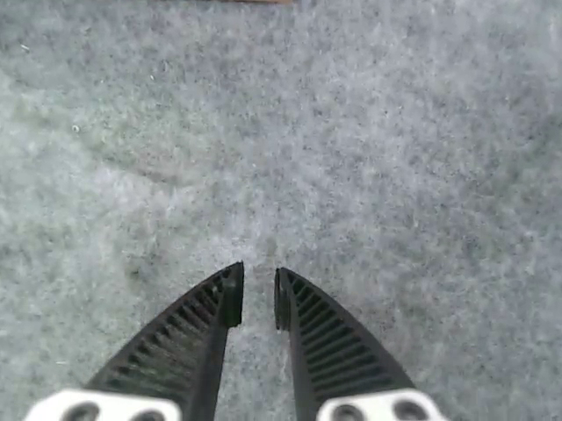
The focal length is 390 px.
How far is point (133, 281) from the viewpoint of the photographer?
5.72 inches

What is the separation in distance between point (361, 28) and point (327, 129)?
0.149ft

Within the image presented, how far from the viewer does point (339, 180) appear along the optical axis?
153 millimetres

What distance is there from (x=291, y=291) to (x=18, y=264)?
104mm

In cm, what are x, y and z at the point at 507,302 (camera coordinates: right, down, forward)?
(8.1, 3.4, 14.7)

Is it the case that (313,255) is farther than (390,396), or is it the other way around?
(313,255)

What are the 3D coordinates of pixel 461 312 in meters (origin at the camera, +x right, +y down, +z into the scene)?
(0.063, 0.037, 0.146)

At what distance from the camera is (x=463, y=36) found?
6.45 inches

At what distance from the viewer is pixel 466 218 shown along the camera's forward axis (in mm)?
152

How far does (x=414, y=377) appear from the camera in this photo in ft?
0.47

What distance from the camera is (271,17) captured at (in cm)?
16.3

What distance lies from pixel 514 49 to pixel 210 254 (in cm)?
14.8

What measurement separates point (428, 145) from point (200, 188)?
9.1 centimetres

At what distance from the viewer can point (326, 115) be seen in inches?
6.21

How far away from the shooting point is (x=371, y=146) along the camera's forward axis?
0.512ft

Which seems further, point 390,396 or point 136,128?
point 136,128
